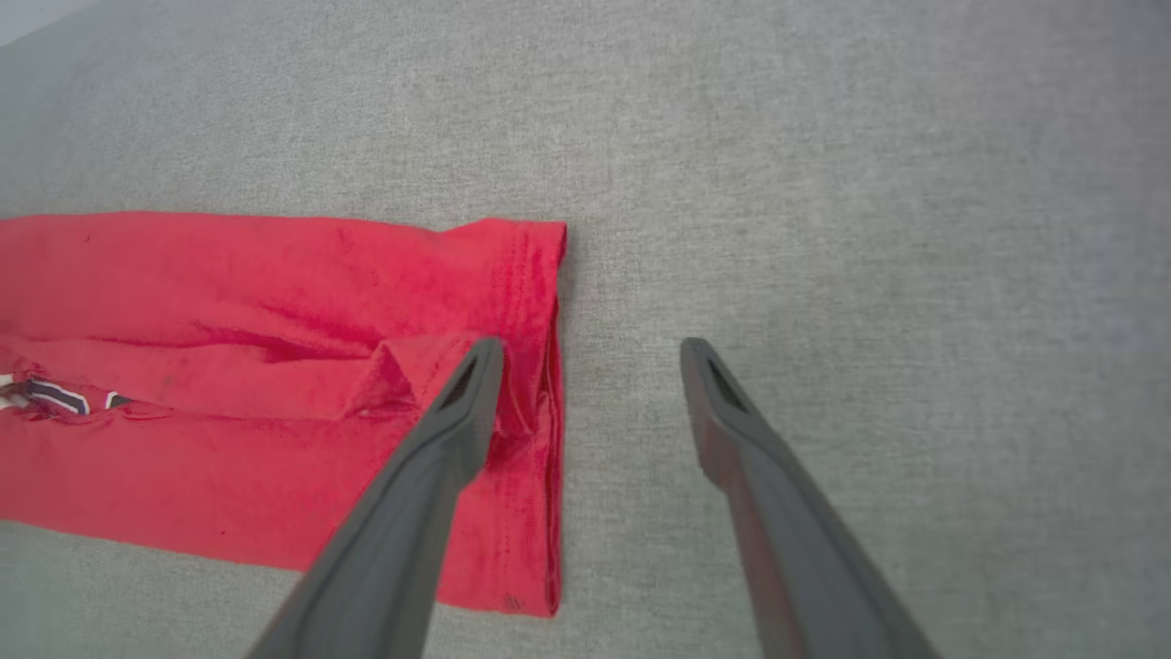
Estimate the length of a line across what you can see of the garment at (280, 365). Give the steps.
Actual size ≈ 14.1 cm
Edges: (276, 566), (283, 219)
Size in the image = √((283 − 276)² + (566 − 219)²) = 347 px
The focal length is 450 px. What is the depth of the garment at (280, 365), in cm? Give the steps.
Distance = focal length × actual size / size in the image = 450 × 14.1 / 347 = 18.3 cm
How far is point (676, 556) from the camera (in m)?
0.143
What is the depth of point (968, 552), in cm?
12.5
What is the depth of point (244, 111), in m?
0.228
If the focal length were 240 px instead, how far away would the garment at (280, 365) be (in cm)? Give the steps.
Distance = focal length × actual size / size in the image = 240 × 14.1 / 347 = 9.8 cm
